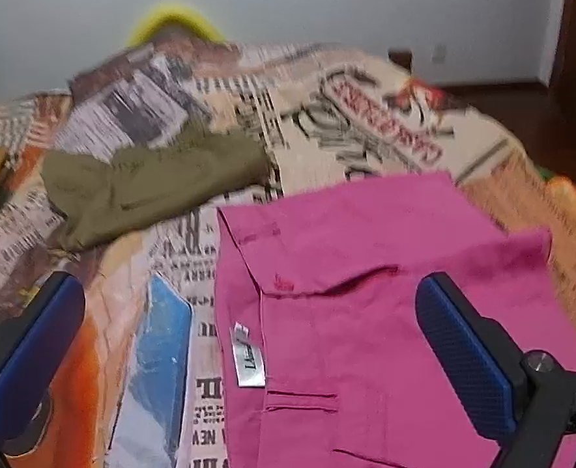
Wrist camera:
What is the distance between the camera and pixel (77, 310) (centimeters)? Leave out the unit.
10.9

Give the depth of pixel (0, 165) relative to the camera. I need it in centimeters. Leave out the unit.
64.6

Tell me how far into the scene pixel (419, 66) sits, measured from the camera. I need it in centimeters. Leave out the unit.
179.7

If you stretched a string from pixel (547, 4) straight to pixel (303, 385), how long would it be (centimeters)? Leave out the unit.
252.9

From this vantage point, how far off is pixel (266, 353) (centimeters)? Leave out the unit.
27.4

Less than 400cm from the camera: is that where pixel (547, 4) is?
yes

